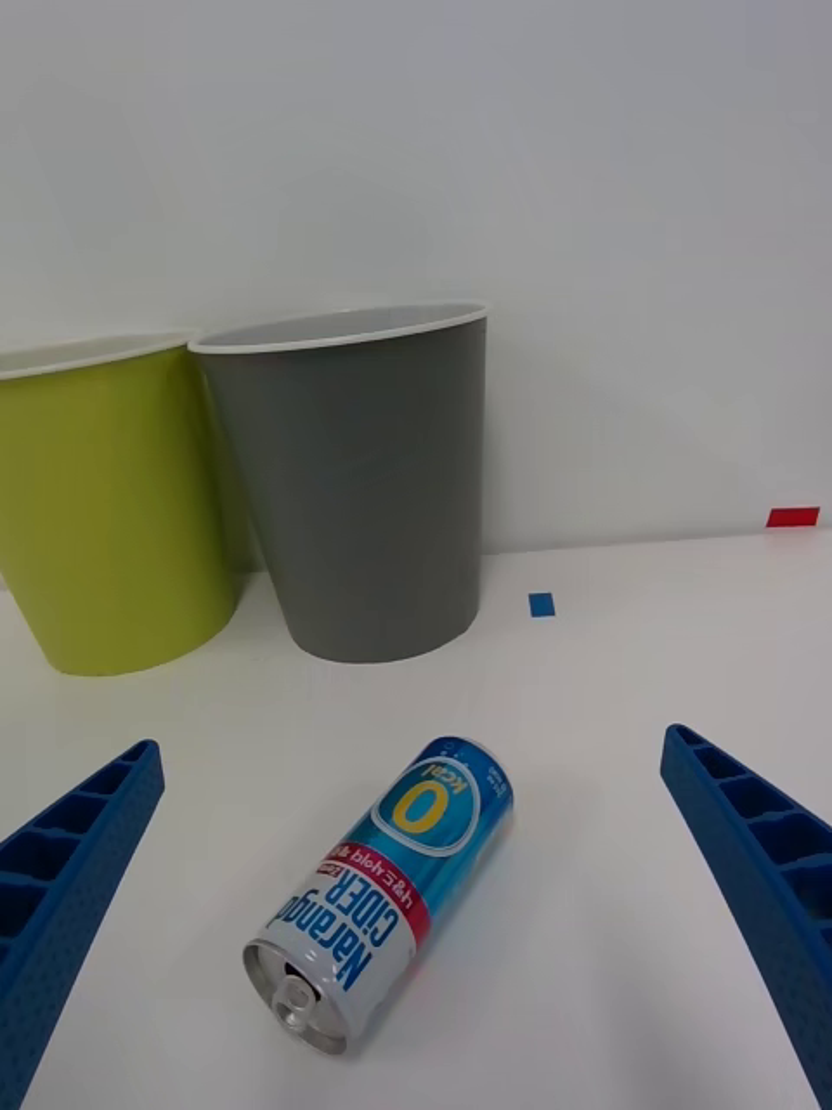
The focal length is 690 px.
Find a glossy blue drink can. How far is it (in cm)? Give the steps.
Position in the image: (382, 911)
Opposite edges: (279, 1019), (501, 771)
Apparent size = √((501 − 279)² + (1019 − 771)²) = 333 px
Actual size ≈ 13.6 cm
Distance = focal length × actual size / apparent size = 690 × 13.6 / 333 = 28.2 cm
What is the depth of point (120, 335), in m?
0.574
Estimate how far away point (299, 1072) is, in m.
0.251
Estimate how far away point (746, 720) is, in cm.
39.7
